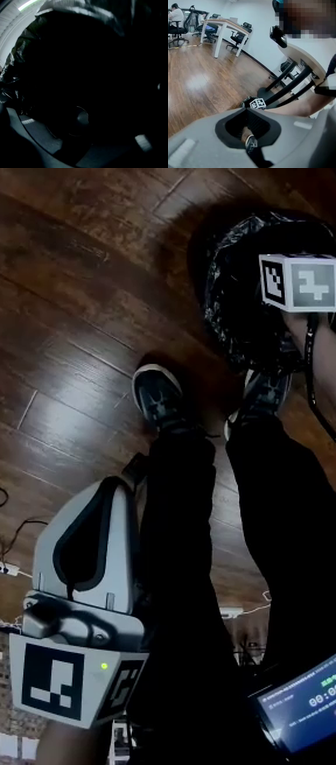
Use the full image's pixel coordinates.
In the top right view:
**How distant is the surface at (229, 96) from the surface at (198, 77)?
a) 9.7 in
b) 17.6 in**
b)

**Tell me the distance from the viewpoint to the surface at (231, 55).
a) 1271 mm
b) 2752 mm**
a)

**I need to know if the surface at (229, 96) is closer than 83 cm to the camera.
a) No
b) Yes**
b)

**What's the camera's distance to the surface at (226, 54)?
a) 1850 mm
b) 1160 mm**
b)

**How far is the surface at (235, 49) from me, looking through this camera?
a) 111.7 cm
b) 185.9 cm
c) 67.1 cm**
b)

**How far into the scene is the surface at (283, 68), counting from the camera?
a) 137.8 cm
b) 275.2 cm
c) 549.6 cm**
a)

